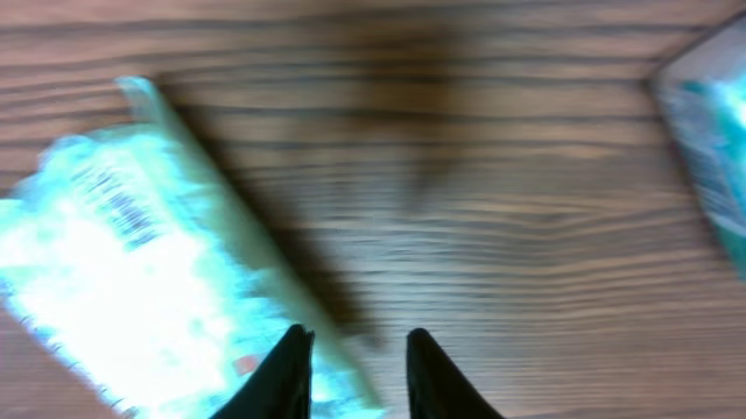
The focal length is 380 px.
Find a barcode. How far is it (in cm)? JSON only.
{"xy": [107, 192], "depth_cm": 9.6}
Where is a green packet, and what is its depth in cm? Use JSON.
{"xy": [152, 289], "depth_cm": 10.2}
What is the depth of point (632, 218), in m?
0.11
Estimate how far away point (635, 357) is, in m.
0.14
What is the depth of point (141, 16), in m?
0.10
